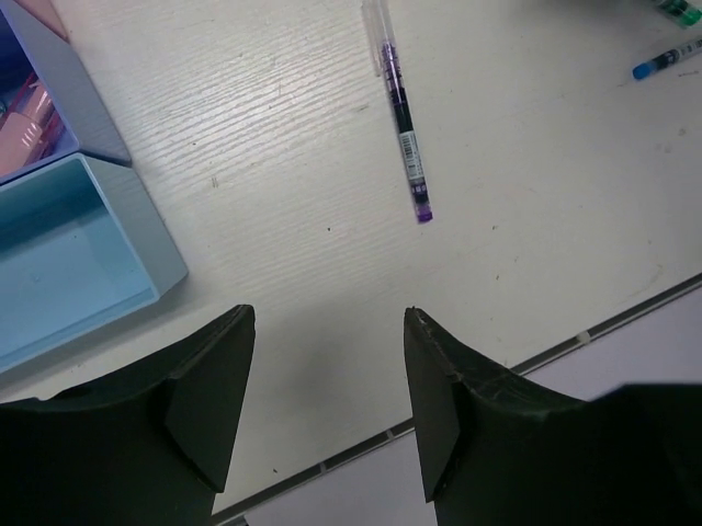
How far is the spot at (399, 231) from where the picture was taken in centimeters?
28.7 centimetres

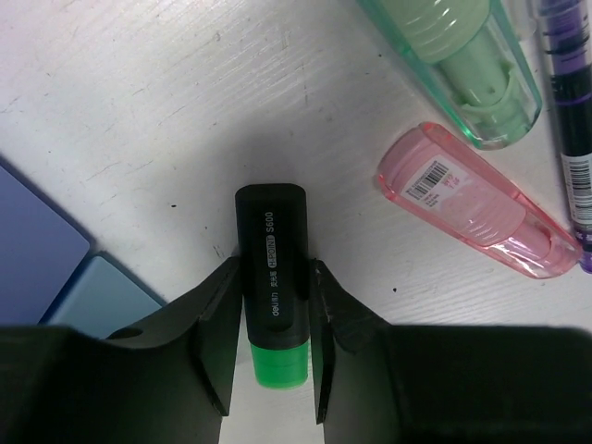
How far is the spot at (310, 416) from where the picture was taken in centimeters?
22.4 centimetres

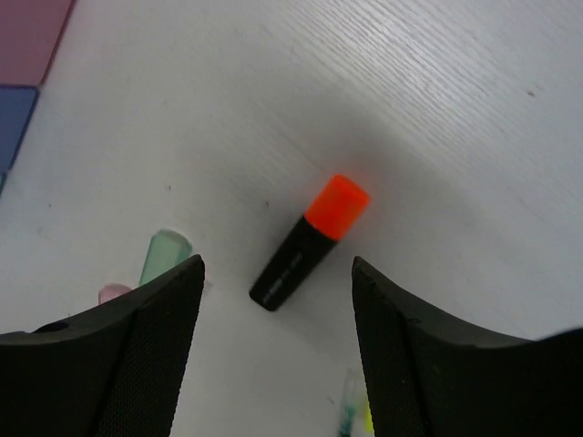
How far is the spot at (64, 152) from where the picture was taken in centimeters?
25.0 centimetres

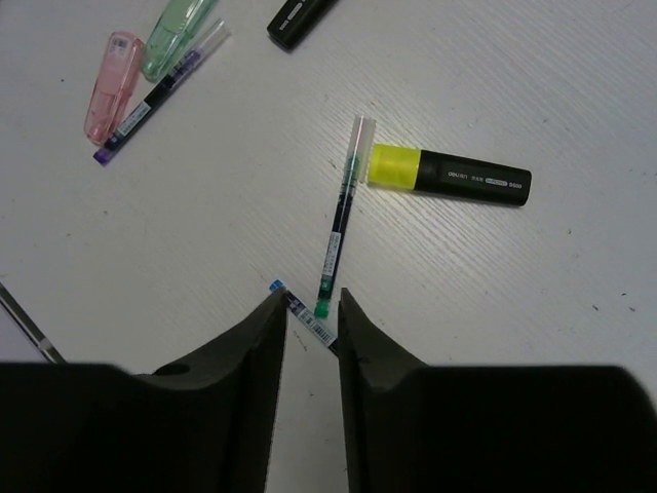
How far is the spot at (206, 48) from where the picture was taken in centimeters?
30.2 centimetres

